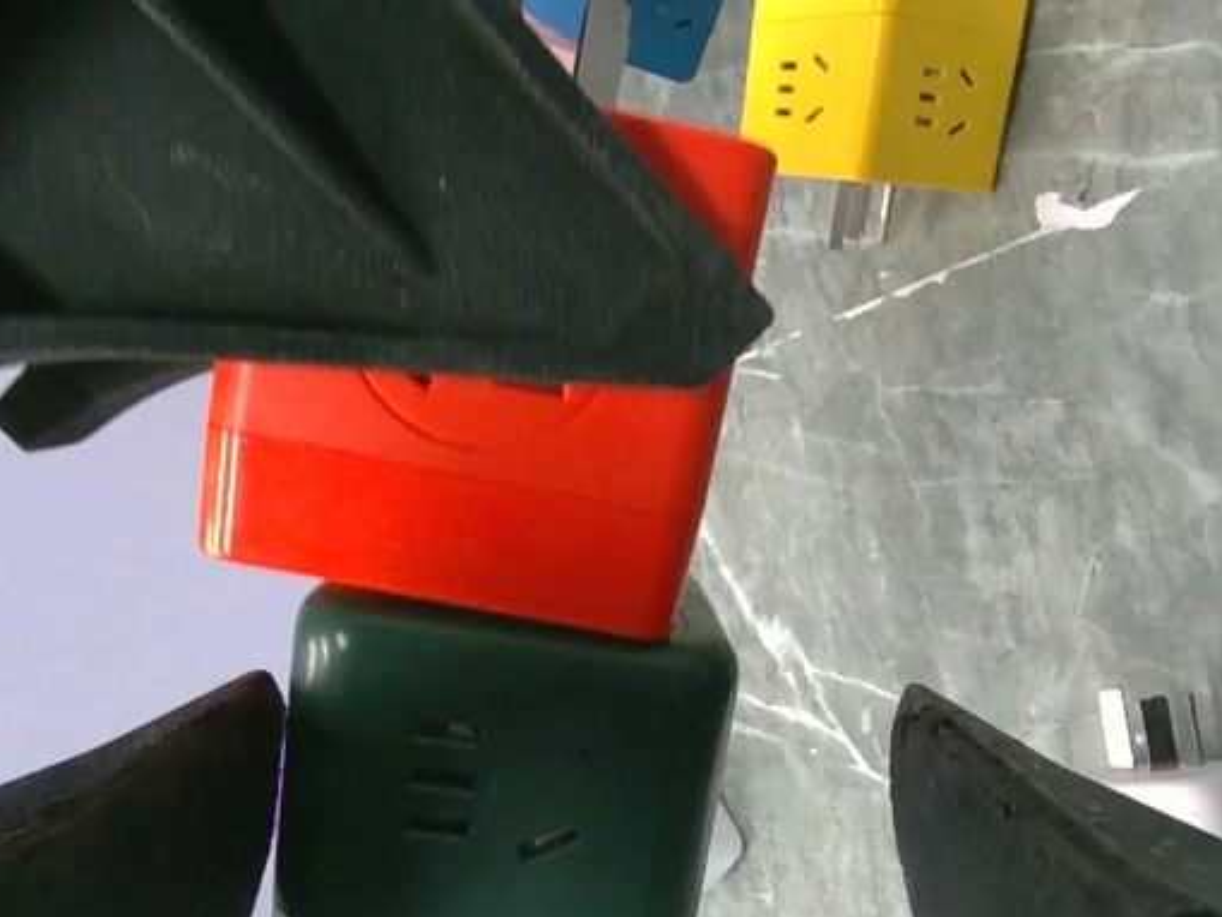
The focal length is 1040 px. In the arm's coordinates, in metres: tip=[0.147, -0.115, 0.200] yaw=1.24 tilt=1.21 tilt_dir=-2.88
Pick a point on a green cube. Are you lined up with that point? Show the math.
Green cube: at (500, 742)
Where the gripper would land if it went straight down: (586, 704)
Gap right in the image ≈ 0.012 m (measured parallel to the ground, though from here the point appears left of the landing spot)
Gap up in the image ≈ -0.002 m
Image right, in the arm's axes = (cos(yaw), sin(yaw)) = (cos(1.24), sin(1.24)) = (0.325, 0.946)
Image up, in the arm's axes = (-sin(yaw), cos(yaw)) = (-0.946, 0.325)
Move = gap right · image right + gap up · image up = 0.012 · (0.325, 0.946) + (-0.002) · (-0.946, 0.325) = (0.006, 0.011) m
Target = tip + move = (0.147, -0.115) + (0.006, 0.011) = (0.153, -0.104) m
Distance to move = √(0.006² + 0.011²) = 0.013 m
Lined up (within 0.02 m)? 0.013 < 0.02, so yes
